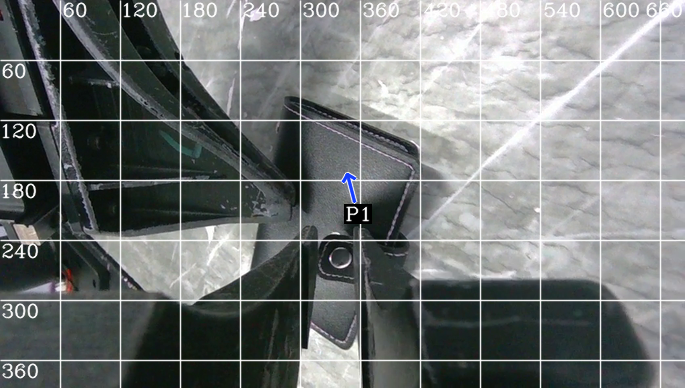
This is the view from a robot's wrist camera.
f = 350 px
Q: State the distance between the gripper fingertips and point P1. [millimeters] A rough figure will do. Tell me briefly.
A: My estimate: 28 mm.
